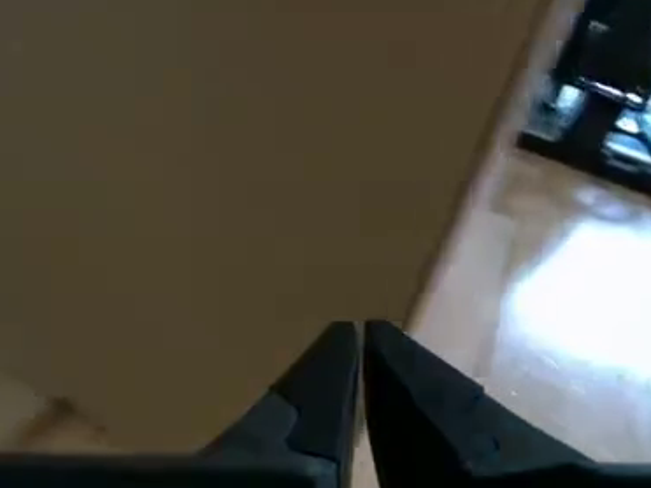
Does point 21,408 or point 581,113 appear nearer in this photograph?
point 21,408

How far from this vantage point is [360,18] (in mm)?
123

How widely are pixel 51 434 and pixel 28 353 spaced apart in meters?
0.032

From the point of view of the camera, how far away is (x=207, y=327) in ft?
0.574

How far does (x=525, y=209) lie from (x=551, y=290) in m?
0.113

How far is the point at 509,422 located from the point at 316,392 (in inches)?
0.94

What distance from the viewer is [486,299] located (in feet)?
1.180

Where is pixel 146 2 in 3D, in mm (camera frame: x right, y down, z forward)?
(-44, -60, 139)

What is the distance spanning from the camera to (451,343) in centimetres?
31.6

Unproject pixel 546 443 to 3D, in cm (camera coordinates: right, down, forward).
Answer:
(2.4, 2.2, 6.2)

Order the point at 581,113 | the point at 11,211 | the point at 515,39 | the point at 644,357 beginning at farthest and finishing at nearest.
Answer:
the point at 581,113, the point at 644,357, the point at 11,211, the point at 515,39

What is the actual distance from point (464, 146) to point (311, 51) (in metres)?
0.041

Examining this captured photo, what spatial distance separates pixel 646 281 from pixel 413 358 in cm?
41.0

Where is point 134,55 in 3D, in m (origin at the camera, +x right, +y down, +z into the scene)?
(-0.050, -0.049, 0.146)

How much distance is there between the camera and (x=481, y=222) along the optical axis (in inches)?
17.41

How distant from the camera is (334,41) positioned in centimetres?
12.7

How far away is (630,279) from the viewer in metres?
0.424

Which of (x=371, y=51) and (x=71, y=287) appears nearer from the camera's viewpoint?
(x=371, y=51)

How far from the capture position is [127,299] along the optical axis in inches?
7.21

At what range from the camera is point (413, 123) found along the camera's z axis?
0.128m

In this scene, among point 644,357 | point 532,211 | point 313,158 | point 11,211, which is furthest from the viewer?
point 532,211

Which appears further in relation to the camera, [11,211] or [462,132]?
[11,211]

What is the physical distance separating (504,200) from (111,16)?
397mm
